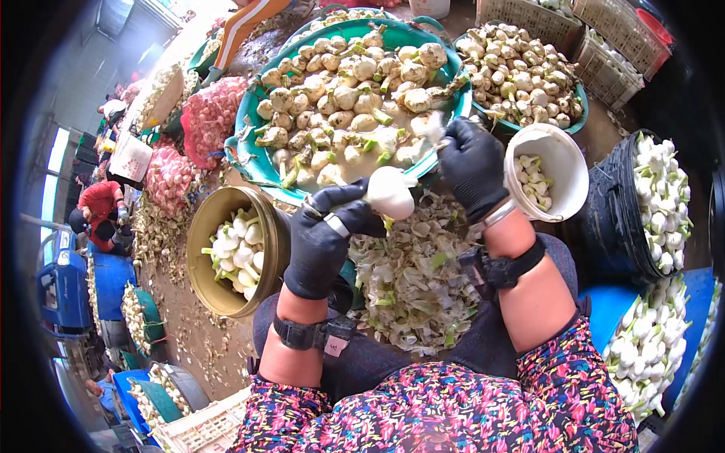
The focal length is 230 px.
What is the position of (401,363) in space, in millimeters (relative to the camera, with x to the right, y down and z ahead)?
(52, 268, 392)

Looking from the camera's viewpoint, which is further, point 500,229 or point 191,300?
point 191,300

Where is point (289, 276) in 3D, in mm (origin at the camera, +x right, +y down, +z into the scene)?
(-97, 58, 248)

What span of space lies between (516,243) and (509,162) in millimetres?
365

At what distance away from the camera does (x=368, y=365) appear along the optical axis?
14.27 inches

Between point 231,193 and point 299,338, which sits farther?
point 231,193

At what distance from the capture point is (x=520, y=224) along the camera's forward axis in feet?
0.679

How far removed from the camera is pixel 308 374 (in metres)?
0.255

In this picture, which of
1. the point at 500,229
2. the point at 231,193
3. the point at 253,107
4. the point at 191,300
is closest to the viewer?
the point at 500,229

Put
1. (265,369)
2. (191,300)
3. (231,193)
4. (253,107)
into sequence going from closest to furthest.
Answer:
(265,369) → (253,107) → (231,193) → (191,300)

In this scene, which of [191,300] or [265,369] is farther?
[191,300]

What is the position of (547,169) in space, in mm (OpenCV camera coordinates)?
(576, -186, 604)

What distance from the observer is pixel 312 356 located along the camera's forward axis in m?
0.261

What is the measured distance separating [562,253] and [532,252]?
4.48 inches

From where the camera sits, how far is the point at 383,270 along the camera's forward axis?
1.976 feet

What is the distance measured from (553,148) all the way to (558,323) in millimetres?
594

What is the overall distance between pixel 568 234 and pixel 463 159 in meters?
0.626

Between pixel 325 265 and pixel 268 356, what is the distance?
0.156 meters

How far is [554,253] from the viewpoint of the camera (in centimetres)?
24.5

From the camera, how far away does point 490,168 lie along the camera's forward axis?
206 millimetres

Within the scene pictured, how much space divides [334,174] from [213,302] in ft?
1.457

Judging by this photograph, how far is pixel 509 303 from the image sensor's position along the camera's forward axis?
0.725 feet

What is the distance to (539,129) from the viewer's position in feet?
1.584
